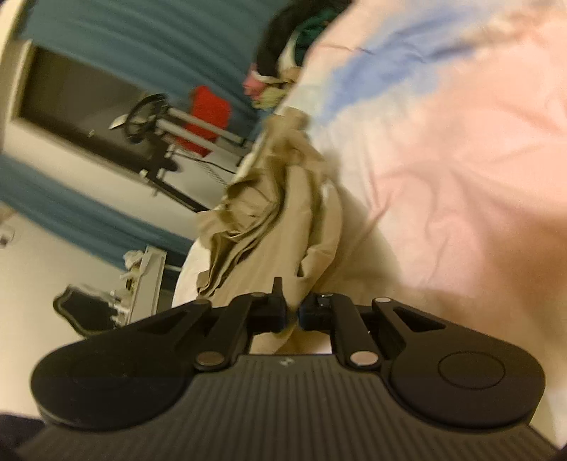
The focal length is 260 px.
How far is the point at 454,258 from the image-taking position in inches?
5.61

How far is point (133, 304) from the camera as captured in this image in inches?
49.17

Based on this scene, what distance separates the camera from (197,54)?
45.06 inches

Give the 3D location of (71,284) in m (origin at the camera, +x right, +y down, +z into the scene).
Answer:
(-1.484, 0.408, 1.317)

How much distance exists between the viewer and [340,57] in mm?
378

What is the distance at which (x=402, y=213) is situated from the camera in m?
0.19

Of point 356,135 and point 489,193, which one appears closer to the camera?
point 489,193

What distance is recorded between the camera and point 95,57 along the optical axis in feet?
3.12

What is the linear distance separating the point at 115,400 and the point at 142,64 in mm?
1582

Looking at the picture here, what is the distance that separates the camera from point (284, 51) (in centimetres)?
93.6

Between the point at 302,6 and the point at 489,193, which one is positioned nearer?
the point at 489,193

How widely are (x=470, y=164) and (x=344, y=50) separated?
344mm

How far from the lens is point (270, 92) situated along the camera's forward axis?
3.582 ft

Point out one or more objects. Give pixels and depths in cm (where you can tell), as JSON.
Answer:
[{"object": "exercise machine", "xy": [156, 124], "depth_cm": 90.4}, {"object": "mirror", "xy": [88, 308]}]

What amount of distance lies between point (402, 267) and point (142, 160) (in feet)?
5.84

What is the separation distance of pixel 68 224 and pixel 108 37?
50.66 inches

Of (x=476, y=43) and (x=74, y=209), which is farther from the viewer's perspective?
(x=74, y=209)

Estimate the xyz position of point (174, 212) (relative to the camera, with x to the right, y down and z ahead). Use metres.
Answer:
(-0.777, -0.078, 1.693)
